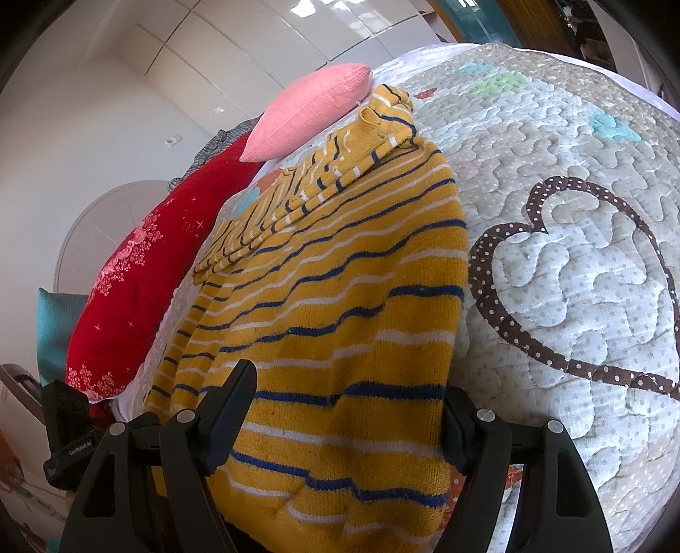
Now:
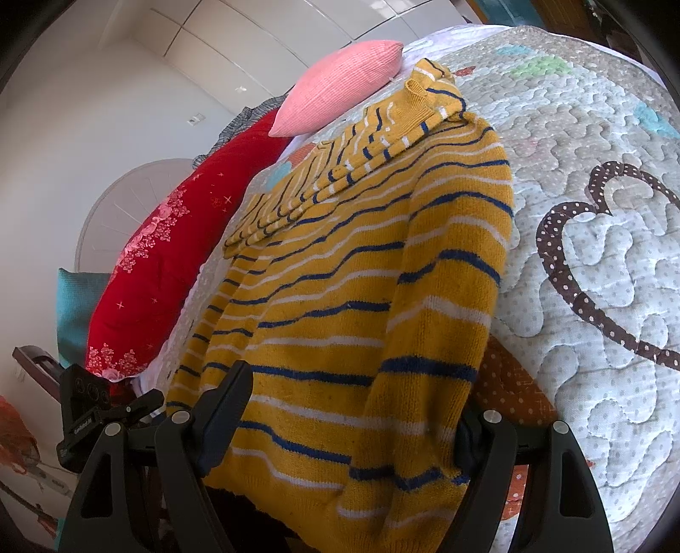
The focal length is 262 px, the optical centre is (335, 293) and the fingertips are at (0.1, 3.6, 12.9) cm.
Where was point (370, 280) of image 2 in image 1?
[310, 308]
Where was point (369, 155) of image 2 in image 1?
[322, 185]
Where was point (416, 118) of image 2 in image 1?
[367, 147]
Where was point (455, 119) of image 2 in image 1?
[406, 145]
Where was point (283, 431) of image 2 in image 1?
[236, 444]
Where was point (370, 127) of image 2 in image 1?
[328, 156]
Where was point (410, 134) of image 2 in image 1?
[361, 163]
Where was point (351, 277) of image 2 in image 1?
[295, 305]
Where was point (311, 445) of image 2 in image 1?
[258, 456]
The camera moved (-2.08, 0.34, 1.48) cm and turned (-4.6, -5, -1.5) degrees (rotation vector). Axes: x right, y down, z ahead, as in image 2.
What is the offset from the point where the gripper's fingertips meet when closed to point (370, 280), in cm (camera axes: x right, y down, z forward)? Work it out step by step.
Match in image 1: (310, 308)
Lens distortion: small
Without the rotation = (310, 308) rotated by (4.6, 5, 1.5) degrees = (333, 287)
Shift in x = 333 − 370 = -37 px
Pixels from centre = 333 − 335 = -2 px
Depth = (focal length × move right − pixels from centre × move ahead) / shift = (262 × (-2.08) − (-2) × 1.48) / (-37) = (-544.96 − (-2.96)) / (-37) = -542 / (-37) = 14.6 cm
Right of the camera = (x − centre x) × depth / focal length = (370 − 335) × 14.6 / 262 = 2.0 cm
Down from the camera = (y − centre y) × depth / focal length = (280 − 293) × 14.6 / 262 = -0.7 cm
Offset = (right, down, depth) − fingertips = (2.0, -0.7, 14.6) − (0.1, 3.6, 12.9) = (1.9, -4.3, 1.7) cm
Would the fingertips close on that exact spot? no
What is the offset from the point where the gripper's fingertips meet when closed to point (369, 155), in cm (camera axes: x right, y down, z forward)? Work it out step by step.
Match in image 1: (322, 185)
Lens distortion: too large to triangulate
Estimated depth ≈ 22.1 cm
Right of the camera ≈ 3.2 cm
Down from the camera ≈ -13.0 cm
Offset = (right, down, depth) − fingertips = (3.2, -13.0, 22.1) − (0.1, 3.6, 12.9) = (3.1, -16.6, 9.2) cm
Would the fingertips close on that exact spot? no
